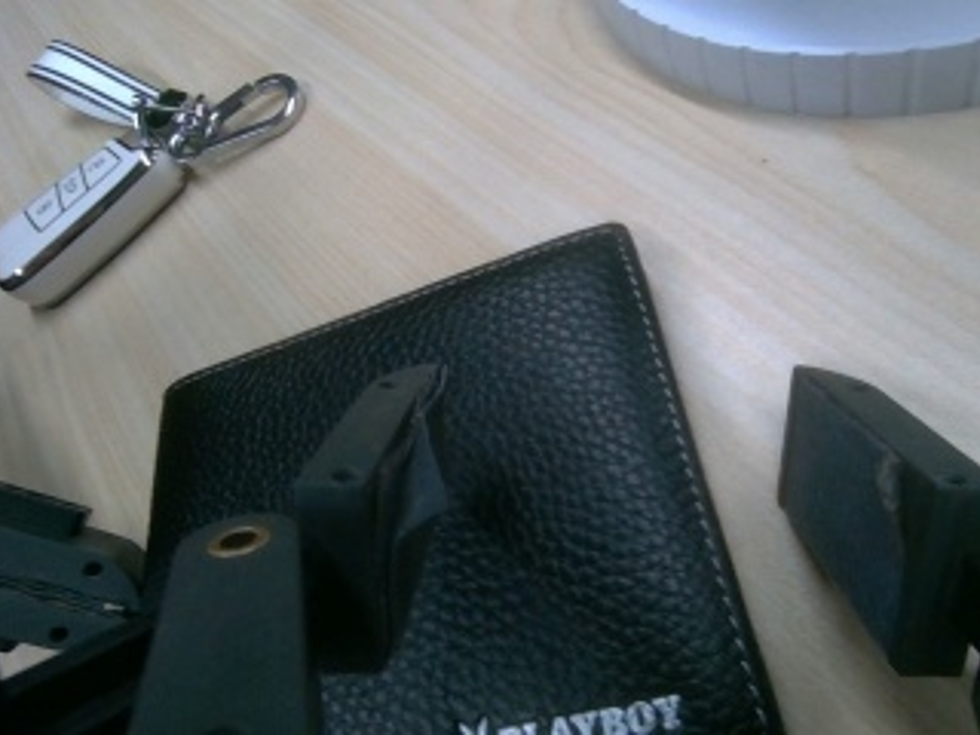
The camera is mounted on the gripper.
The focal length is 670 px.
Along its longest axis, how long is the car key fob located at (78, 222)? No need to be exact.
63 millimeters.
What's the camera's distance to the silver clip? No need to be exact.
210 millimeters.
Give me the range from the camera to the car key fob located at (78, 222). No need to be exact.
202 millimeters.
